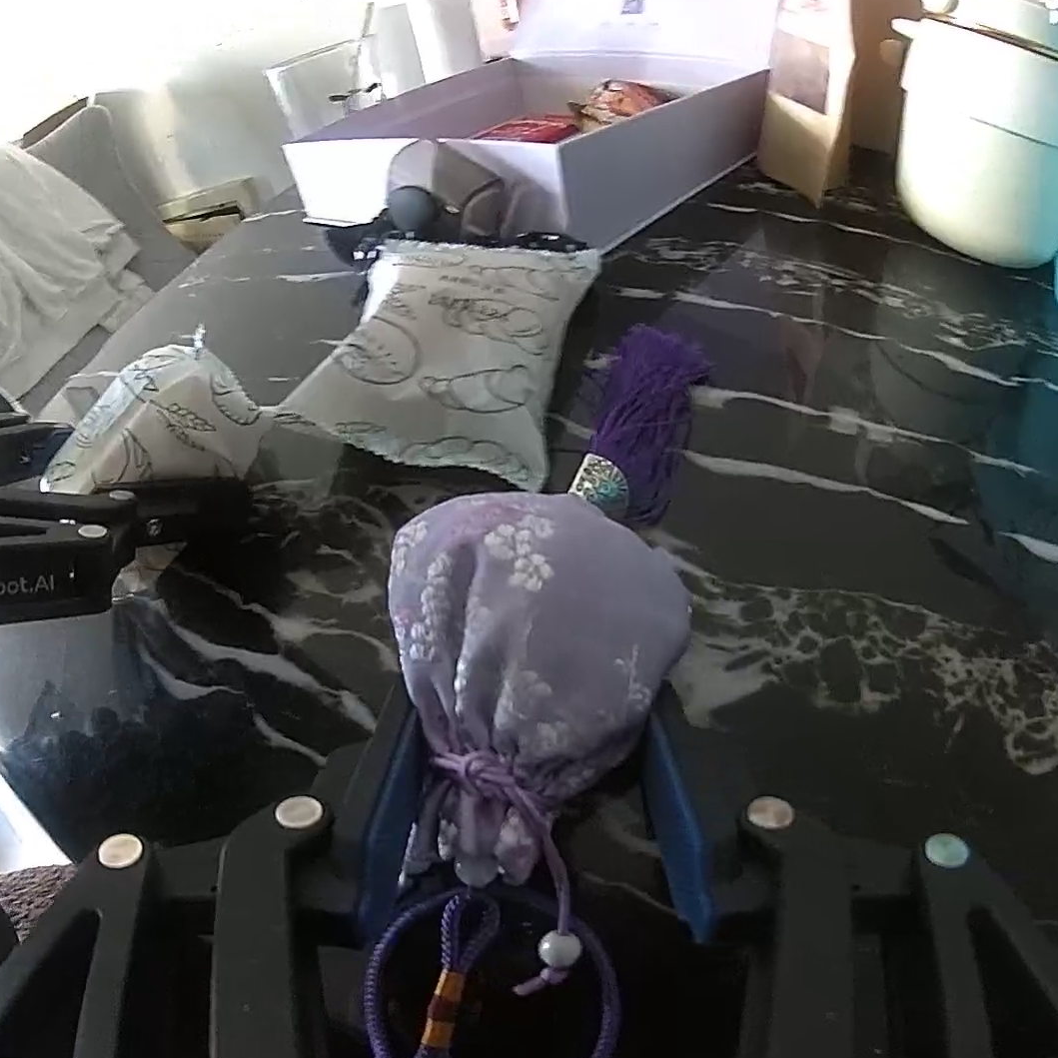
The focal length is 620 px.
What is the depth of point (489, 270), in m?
0.187
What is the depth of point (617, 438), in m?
0.169
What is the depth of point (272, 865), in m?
0.065
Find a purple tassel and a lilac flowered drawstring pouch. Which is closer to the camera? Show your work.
Purple tassel: at (648, 412), depth: about 17.5 cm
Lilac flowered drawstring pouch: at (529, 622), depth: about 10.2 cm
Depths: 10.2 < 17.5
Closer to the camera: lilac flowered drawstring pouch
